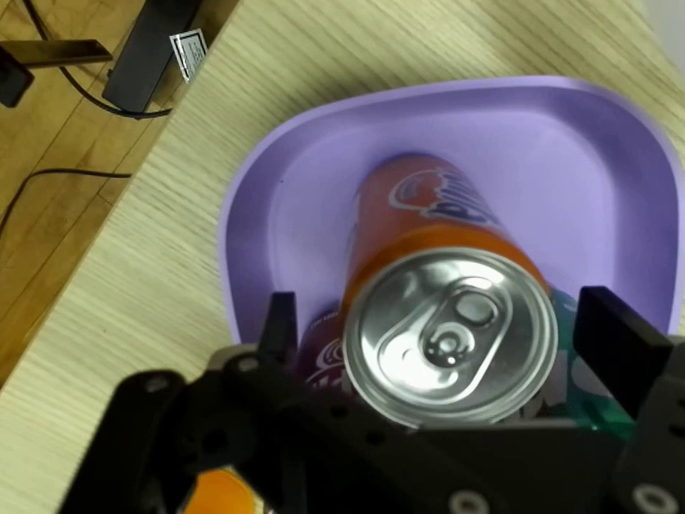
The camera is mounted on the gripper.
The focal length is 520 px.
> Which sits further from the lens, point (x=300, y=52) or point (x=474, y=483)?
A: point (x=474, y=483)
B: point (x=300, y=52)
B
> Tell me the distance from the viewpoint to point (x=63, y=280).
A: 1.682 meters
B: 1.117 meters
B
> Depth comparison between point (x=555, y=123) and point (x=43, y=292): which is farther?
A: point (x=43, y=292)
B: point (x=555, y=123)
A
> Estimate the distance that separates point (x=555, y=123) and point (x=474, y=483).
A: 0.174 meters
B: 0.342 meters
A
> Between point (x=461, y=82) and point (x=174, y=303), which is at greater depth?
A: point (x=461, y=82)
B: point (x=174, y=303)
B
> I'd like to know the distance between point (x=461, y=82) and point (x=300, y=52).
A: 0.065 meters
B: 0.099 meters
A
